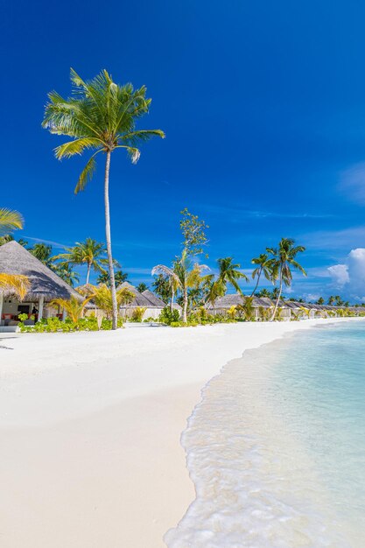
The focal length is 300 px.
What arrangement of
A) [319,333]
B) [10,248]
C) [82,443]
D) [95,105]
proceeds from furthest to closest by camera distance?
1. [319,333]
2. [10,248]
3. [95,105]
4. [82,443]

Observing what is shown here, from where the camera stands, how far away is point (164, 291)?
4562 cm

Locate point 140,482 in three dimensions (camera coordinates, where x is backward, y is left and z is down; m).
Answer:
(-2.12, 0.30, 1.47)

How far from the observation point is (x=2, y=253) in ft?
52.0

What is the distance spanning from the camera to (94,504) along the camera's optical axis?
72.7 inches

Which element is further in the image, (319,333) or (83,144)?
(319,333)

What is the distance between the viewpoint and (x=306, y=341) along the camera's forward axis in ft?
50.9

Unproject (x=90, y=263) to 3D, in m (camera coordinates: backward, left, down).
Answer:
(-33.31, 10.14, -1.21)

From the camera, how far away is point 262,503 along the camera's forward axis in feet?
6.49

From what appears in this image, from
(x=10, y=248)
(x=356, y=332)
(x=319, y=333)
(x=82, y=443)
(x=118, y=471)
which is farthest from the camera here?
(x=356, y=332)

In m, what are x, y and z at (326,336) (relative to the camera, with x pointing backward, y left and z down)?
(-20.14, -9.63, 4.17)

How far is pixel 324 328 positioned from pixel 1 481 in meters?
33.5

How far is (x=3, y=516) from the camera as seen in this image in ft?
5.54

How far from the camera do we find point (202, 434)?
3104mm

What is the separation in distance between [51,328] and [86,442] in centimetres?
1055

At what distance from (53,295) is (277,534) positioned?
1456 centimetres

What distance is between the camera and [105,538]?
61.6 inches

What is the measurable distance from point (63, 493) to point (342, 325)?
46637 millimetres

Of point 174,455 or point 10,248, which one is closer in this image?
point 174,455

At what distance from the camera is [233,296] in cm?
4253

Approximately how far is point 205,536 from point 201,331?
45.2ft

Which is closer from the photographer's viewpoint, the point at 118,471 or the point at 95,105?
the point at 118,471

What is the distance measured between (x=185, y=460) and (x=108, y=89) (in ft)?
47.4
